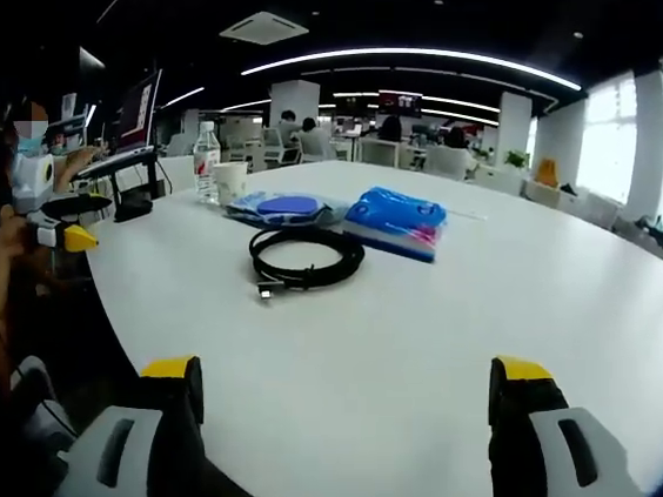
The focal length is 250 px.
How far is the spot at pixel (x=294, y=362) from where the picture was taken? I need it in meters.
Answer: I'd say 0.156 m.
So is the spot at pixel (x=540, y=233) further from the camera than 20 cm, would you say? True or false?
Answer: True.
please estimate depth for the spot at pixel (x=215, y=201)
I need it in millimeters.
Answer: Roughly 508 mm.
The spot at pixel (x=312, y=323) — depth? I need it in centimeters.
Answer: Maybe 19.3 cm.
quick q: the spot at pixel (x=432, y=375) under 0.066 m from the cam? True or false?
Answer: False.
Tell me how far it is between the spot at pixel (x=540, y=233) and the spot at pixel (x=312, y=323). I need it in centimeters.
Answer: My estimate is 57.2 cm.
